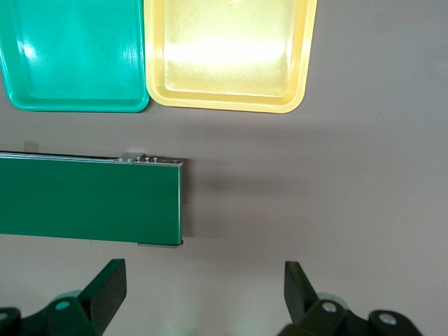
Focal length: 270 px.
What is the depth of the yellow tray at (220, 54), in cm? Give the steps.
True span ≈ 26.5 cm
Opposite edges: (145, 56), (309, 56)
Span in pixels = 309 - 145 = 164 px
Distance from the camera = focal length * true span / span in pixels = 270 * 26.5 / 164 = 43.6 cm
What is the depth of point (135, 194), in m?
0.469
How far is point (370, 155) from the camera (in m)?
0.501
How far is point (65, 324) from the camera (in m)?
0.094
